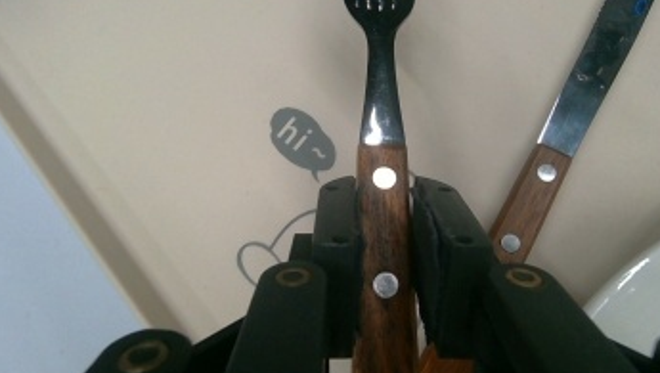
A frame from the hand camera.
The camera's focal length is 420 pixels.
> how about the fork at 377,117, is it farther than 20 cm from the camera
No
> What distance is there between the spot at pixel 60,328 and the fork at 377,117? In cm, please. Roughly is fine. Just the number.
15
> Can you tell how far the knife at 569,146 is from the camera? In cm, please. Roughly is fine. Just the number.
14
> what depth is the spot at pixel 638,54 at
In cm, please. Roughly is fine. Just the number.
15
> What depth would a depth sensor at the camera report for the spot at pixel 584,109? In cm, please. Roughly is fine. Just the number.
14
